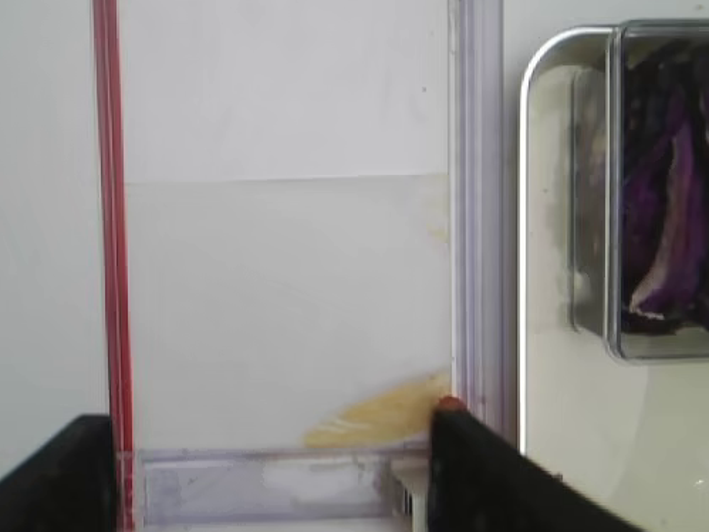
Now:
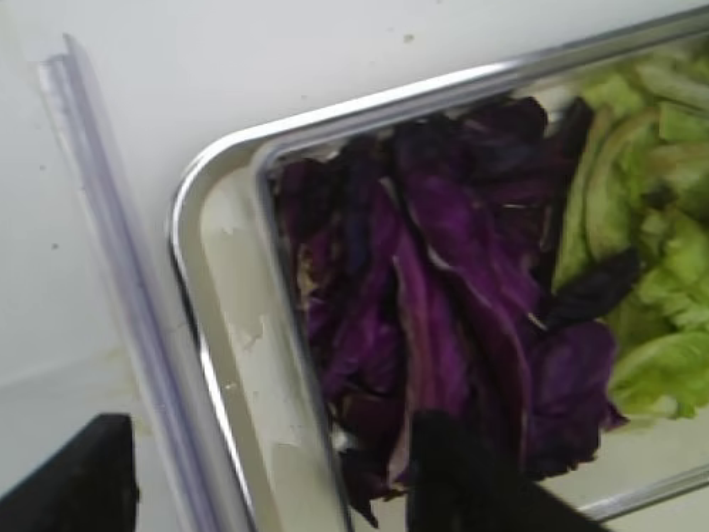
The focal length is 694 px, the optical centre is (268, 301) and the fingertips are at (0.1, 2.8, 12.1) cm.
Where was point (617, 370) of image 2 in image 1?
out of view
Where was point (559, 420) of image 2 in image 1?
out of view
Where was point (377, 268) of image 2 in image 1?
[662, 140]
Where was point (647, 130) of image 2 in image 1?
out of view
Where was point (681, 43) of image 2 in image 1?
out of view
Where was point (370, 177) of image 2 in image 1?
[671, 75]
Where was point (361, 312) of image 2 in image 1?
[641, 171]
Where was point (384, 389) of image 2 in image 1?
[642, 237]
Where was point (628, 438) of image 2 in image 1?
out of view
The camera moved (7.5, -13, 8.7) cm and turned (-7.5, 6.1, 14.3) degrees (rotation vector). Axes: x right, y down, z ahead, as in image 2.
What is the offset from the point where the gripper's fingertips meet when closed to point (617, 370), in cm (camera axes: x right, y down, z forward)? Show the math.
In image 1: out of view, so can't triangulate
Estimated depth ≈ 23.1 cm
Right of the camera = (x - centre x) × depth / focal length = (617 - 268) × 23.1 / 694 = 11.6 cm
Down from the camera = (y - centre y) × depth / focal length = (370 - 301) × 23.1 / 694 = 2.3 cm
From the fingertips = (right, down, depth) - fingertips = (11.6, 2.3, 23.1) - (0.1, 2.8, 12.1) = (11.5, -0.5, 11.0) cm
Is that point where the fingertips would close? no
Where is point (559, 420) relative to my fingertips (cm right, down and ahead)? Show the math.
In image 1: out of view, so can't triangulate
Estimated depth ≈ 22.3 cm
Right of the camera ≈ 9.2 cm
Down from the camera ≈ 3.8 cm
From the fingertips = (right, down, depth) - fingertips = (9.2, 3.8, 22.3) - (0.1, 2.8, 12.1) = (9.1, 1.0, 10.2) cm
Is that point where the fingertips would close? no
